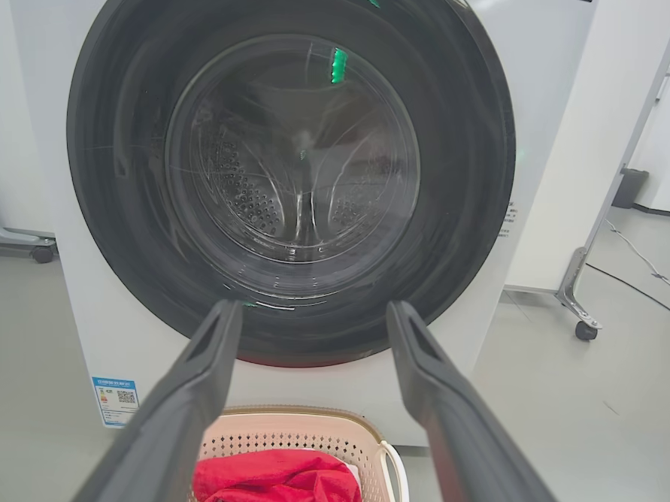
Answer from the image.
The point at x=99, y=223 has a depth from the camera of 0.405 meters.
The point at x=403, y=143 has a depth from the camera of 0.405 meters.
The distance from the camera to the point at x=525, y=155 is 0.416 meters.
